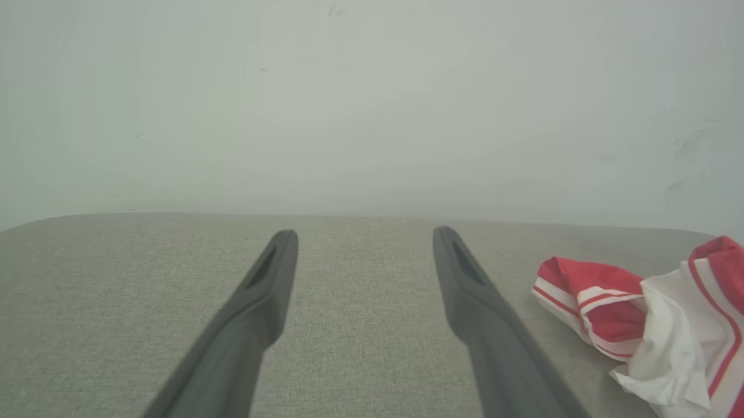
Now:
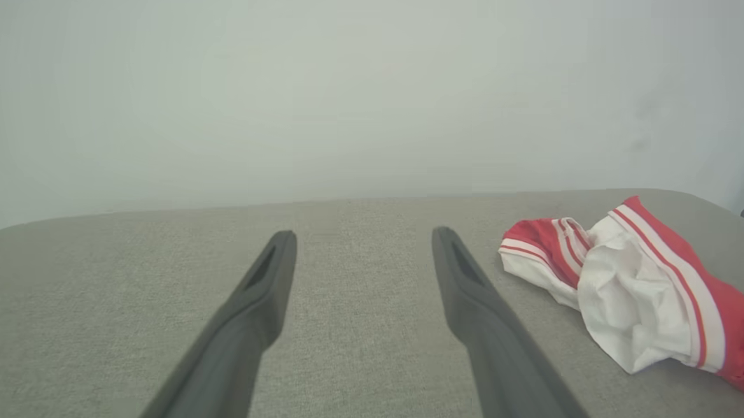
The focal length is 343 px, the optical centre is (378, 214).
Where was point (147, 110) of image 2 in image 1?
[193, 116]
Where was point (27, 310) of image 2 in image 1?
[67, 300]
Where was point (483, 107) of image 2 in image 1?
[518, 137]
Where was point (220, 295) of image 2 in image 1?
hidden
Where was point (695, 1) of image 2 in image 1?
[738, 46]
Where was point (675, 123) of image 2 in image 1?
[712, 166]
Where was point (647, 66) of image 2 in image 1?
[686, 107]
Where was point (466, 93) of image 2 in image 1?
[502, 122]
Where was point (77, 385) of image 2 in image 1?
[112, 380]
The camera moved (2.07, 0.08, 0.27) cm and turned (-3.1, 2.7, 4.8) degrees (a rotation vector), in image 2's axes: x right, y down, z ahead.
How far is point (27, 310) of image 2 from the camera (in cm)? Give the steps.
In image 1: (67, 300)
Lens distortion: too large to triangulate
Depth ~ 27.2 cm
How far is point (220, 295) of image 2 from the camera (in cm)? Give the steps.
In image 1: hidden, so can't triangulate
Depth ~ 29.4 cm
